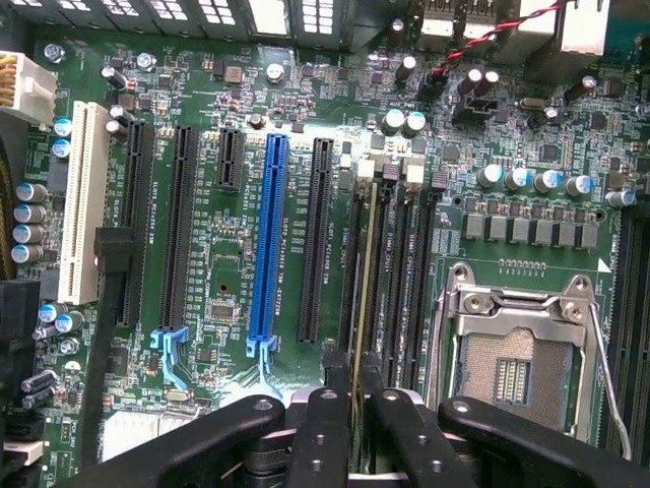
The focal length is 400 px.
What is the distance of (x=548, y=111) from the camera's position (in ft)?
0.561

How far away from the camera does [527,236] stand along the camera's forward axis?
0.588 ft

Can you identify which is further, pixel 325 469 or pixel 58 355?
pixel 58 355

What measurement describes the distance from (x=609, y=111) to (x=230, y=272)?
191mm

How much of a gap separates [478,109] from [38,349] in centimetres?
22.8

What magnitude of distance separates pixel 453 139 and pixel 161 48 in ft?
0.460

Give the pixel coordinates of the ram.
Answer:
[363,303]

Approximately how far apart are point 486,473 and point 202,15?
187 millimetres

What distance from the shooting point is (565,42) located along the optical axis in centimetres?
15.4

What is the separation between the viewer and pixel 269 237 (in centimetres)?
17.7

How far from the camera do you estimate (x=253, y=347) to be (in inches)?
6.64

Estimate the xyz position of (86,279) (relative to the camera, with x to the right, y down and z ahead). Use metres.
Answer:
(-0.103, 0.013, 0.172)

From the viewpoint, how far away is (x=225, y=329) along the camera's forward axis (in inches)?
7.22

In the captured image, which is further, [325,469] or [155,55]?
[155,55]

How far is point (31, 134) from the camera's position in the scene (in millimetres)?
181

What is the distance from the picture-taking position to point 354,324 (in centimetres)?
18.1

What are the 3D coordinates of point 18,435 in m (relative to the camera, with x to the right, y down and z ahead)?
(-0.138, 0.084, 0.179)
